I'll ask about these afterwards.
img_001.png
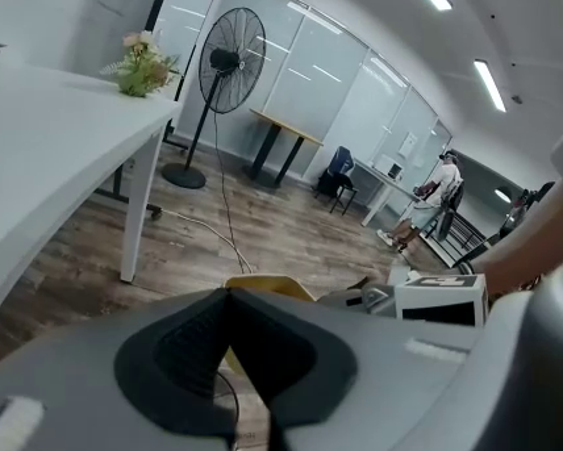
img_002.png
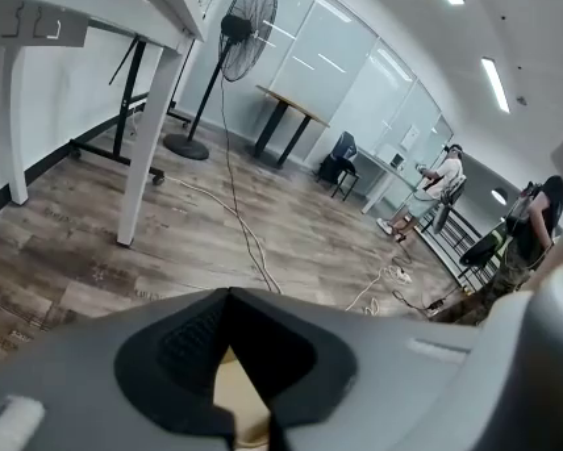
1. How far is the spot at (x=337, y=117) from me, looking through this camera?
288 centimeters
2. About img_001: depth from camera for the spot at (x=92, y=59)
45 centimeters
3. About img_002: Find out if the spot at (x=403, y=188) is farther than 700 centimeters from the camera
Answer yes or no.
no
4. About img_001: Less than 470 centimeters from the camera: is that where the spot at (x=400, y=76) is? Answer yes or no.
yes
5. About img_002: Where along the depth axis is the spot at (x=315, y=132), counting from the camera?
296 centimeters
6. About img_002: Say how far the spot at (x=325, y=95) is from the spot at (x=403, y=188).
334 centimeters
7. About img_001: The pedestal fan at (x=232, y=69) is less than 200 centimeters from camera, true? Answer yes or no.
yes
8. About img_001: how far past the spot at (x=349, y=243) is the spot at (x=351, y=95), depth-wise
42 centimeters
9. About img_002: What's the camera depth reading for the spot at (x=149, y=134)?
39 centimeters
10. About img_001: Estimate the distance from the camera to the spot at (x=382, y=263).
233 centimeters
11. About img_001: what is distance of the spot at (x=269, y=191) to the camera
231 centimeters
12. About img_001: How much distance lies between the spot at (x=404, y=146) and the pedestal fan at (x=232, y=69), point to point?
375 centimeters
